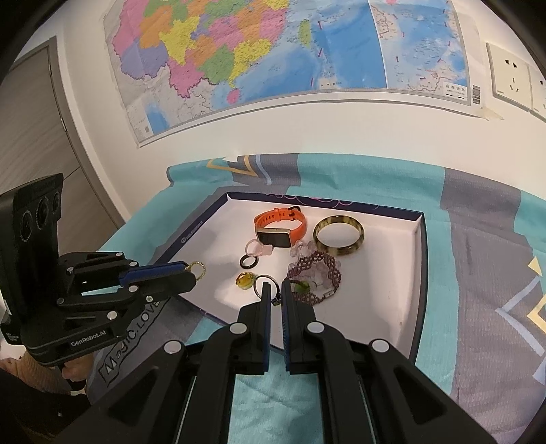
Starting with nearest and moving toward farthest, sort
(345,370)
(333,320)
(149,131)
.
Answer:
(345,370)
(333,320)
(149,131)

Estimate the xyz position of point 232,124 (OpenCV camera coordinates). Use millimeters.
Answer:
(-86, -231, 382)

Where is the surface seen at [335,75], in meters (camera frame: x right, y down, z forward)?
(0.092, -0.239, 0.234)

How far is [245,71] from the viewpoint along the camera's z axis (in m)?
0.29

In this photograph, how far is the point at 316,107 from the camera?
28.6cm

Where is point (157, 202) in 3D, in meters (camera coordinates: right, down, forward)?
(-0.304, -0.087, 0.480)

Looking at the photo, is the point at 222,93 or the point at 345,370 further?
the point at 222,93

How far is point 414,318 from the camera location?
0.14 metres

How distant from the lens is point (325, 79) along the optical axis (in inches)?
9.63

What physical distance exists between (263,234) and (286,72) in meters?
0.27

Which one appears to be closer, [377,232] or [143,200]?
[377,232]

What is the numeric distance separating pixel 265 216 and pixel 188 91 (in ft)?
1.18

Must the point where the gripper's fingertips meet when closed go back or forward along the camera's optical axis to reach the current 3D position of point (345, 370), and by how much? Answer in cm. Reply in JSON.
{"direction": "back", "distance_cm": 7.4}

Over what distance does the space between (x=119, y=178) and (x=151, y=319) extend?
3.560 feet

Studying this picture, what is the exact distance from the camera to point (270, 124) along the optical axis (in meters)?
0.35

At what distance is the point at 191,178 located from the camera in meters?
0.52

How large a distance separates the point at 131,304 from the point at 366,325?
7.20 inches

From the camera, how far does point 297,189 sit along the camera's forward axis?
0.37m

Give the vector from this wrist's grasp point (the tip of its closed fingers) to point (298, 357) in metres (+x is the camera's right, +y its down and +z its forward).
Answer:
(0.008, 0.008, -0.062)

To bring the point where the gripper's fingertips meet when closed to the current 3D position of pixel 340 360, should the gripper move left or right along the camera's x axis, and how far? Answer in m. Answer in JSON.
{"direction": "right", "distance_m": 0.021}

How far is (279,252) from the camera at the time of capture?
248 millimetres

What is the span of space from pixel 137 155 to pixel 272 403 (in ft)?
2.86

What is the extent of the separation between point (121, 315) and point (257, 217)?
214mm

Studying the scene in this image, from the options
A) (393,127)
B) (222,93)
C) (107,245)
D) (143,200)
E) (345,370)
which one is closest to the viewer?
(345,370)

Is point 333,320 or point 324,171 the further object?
point 324,171

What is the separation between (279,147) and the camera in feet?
1.22

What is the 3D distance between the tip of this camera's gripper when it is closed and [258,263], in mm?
117
